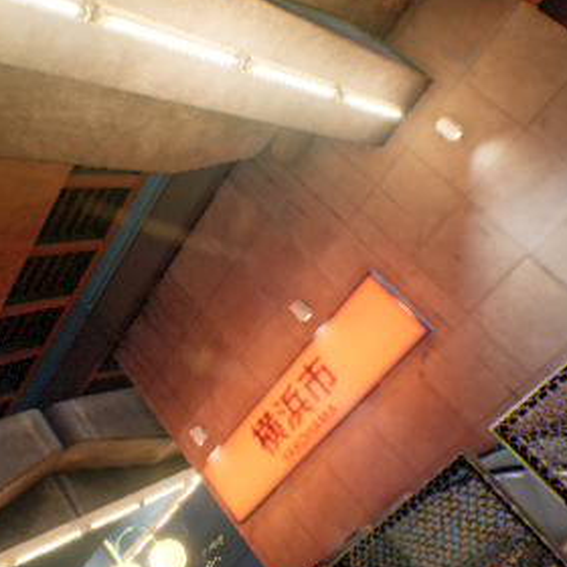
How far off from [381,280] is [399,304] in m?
0.61

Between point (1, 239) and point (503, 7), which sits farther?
point (503, 7)

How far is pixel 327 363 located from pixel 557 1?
43.1 ft

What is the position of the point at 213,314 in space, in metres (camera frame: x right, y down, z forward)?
(-1.74, 0.78, 15.49)

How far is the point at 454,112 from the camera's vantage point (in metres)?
12.2

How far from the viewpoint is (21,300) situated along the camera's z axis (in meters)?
13.8

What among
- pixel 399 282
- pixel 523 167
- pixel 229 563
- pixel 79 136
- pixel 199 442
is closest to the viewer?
pixel 79 136

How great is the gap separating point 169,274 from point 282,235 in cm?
352

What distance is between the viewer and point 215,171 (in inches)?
600

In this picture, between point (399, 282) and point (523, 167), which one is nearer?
point (523, 167)

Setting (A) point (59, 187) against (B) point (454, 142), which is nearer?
(A) point (59, 187)

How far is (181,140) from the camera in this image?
9.56 metres

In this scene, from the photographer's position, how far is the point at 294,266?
14175mm

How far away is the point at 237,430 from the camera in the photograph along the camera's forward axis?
15.1 meters

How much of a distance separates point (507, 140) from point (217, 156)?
5.01m

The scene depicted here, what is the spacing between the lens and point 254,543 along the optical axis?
602 inches

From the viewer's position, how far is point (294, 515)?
1461 cm

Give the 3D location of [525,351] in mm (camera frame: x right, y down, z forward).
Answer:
(4160, 1211, 11770)

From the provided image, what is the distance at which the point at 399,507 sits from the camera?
372 cm

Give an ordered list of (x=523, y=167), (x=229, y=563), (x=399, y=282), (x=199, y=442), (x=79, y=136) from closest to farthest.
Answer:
1. (x=79, y=136)
2. (x=523, y=167)
3. (x=399, y=282)
4. (x=199, y=442)
5. (x=229, y=563)

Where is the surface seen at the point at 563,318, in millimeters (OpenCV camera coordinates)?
(4648, 622, 11411)

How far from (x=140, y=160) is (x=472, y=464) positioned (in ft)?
23.3

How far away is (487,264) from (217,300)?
6245 millimetres
